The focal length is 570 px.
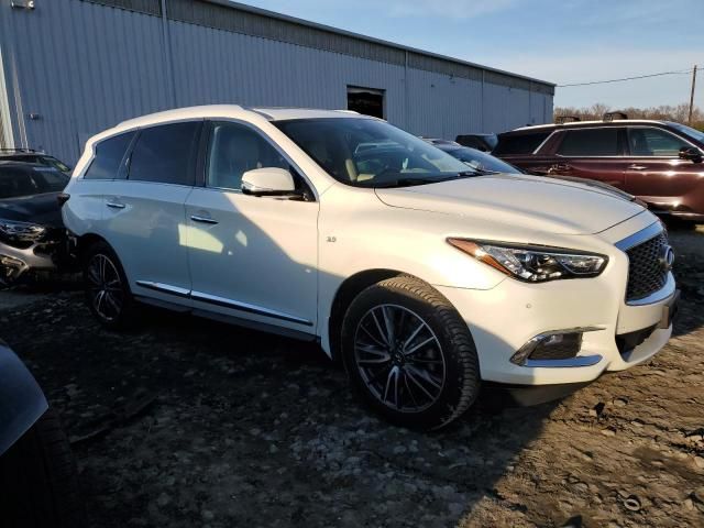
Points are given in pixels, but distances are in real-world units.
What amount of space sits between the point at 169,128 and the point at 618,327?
3.36 meters

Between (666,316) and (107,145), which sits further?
(107,145)

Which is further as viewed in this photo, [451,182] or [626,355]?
[451,182]

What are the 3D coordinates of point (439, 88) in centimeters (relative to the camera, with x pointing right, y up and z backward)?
(388, 777, -2539)

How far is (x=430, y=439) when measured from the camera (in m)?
2.94

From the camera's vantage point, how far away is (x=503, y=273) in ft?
8.50

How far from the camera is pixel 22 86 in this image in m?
11.6

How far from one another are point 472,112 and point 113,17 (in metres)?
19.4

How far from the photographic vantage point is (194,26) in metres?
14.7

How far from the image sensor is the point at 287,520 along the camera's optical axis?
2.38 m

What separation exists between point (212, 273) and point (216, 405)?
878 millimetres

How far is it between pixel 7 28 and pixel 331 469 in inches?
482

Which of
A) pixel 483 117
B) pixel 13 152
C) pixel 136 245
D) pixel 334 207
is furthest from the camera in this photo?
pixel 483 117

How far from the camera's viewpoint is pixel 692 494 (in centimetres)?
242

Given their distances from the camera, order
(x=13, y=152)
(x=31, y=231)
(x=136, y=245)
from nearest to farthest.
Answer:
(x=136, y=245) → (x=31, y=231) → (x=13, y=152)

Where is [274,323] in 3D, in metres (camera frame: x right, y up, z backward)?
(-0.48, -0.37, -3.54)

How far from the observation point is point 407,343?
9.63ft

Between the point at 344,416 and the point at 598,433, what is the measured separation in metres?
1.34

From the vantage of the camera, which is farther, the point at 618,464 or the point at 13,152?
the point at 13,152

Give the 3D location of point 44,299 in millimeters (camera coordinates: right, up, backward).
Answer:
(-3236, -376, -6031)

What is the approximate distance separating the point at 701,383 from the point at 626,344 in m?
1.09

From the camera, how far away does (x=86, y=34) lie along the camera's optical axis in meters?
12.6

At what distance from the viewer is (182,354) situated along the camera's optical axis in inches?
168
